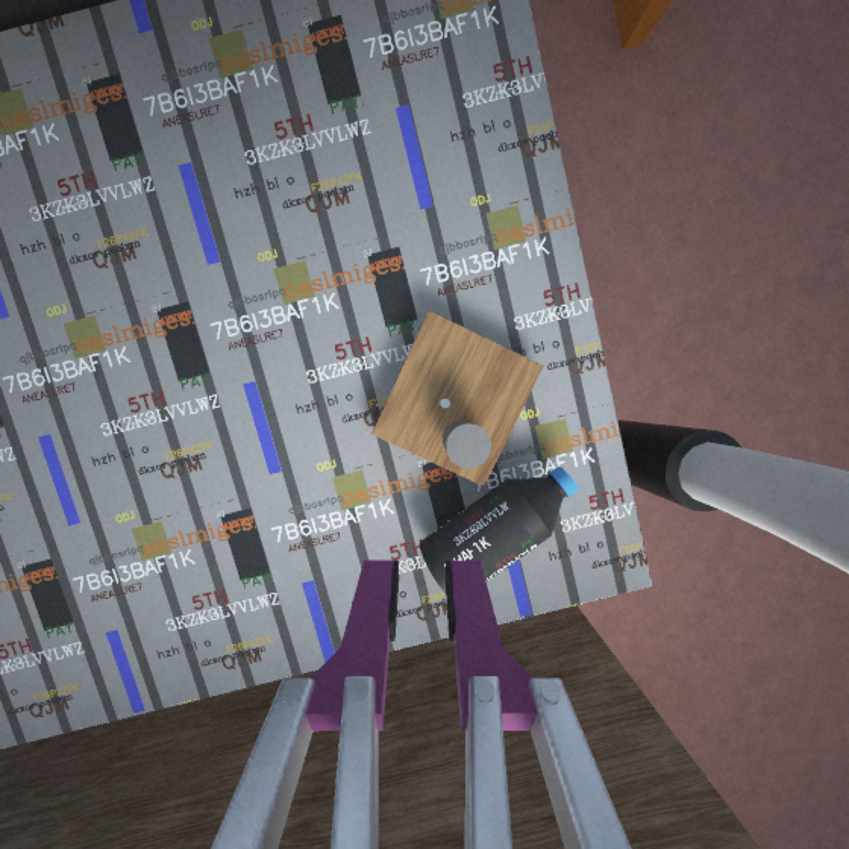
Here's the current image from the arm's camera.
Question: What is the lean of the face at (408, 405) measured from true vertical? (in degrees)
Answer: 90

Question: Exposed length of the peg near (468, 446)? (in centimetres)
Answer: 5

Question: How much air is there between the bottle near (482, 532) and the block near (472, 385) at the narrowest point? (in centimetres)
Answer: 1

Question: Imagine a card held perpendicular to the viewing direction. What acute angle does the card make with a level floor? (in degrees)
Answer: 4

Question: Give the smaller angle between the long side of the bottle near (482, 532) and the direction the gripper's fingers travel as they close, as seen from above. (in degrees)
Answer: 37

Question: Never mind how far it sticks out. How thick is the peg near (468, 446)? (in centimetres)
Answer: 4

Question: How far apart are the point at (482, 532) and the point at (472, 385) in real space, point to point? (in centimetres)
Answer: 14

